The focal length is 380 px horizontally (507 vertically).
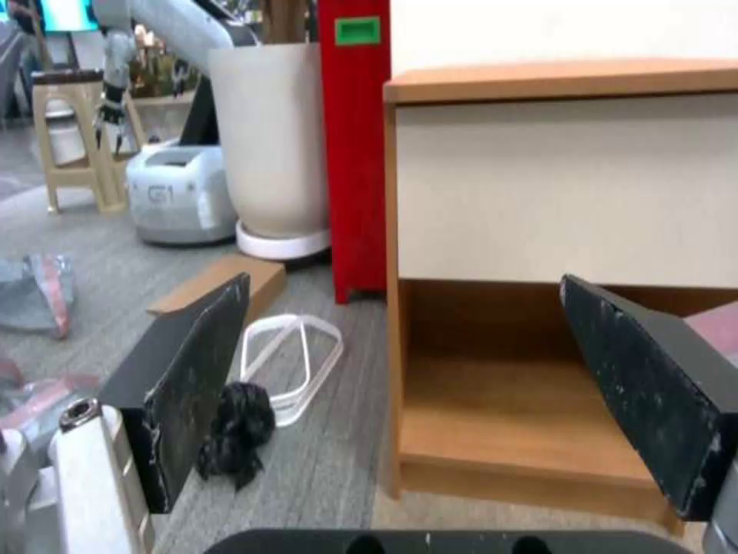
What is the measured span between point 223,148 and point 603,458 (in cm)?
99.1

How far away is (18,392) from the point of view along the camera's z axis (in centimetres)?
71.8

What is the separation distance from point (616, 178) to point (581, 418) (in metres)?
0.31

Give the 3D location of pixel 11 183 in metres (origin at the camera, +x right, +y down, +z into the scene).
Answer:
(-1.997, -0.395, 2.067)

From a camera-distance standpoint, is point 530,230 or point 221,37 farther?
point 221,37

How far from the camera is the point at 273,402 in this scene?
27.43 inches

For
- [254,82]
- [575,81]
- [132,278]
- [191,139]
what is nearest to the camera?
[575,81]

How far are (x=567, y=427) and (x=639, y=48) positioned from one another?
0.49 metres

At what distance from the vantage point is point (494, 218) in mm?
402

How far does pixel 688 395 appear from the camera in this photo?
7.7 centimetres

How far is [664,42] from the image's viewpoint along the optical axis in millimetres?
621

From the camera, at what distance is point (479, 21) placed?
65.8 centimetres

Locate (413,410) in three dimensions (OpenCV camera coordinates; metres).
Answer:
(0.068, 0.155, 0.587)

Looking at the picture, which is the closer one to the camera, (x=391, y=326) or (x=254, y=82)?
(x=391, y=326)

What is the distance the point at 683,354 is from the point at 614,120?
33.7cm

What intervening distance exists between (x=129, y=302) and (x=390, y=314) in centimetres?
88.7

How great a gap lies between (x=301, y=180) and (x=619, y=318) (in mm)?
955

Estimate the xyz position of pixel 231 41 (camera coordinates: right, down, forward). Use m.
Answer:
(-0.453, -0.580, 1.218)

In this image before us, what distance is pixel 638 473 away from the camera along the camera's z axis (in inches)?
19.13

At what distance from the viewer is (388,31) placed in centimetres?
76.5

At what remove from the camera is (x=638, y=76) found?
326mm

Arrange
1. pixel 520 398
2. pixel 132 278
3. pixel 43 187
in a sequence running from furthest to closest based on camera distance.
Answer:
1. pixel 43 187
2. pixel 132 278
3. pixel 520 398
